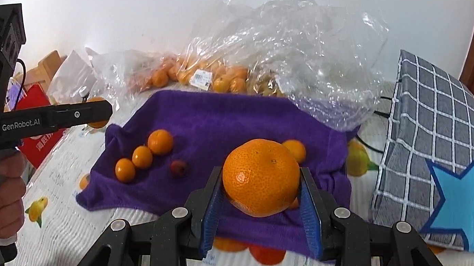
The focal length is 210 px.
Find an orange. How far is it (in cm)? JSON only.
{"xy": [259, 171], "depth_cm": 10.0}
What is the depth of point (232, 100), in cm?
34.5
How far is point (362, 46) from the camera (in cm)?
24.7
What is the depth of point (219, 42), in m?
0.427
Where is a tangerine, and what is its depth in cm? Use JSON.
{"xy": [141, 158], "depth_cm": 25.7}
